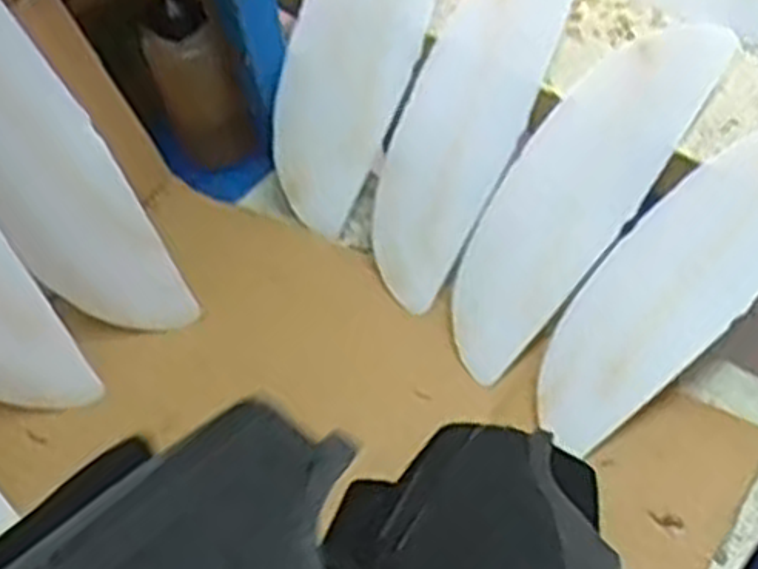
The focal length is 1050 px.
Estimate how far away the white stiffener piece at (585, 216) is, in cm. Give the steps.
Endpoints: (713, 26), (460, 361)
True span ≈ 22.8 cm
Span in the image = √((713 - 460)² + (361 - 26)²) = 420 px
Distance from the camera = focal length · true span / span in the image = 1050 · 22.8 / 420 = 57.0 cm
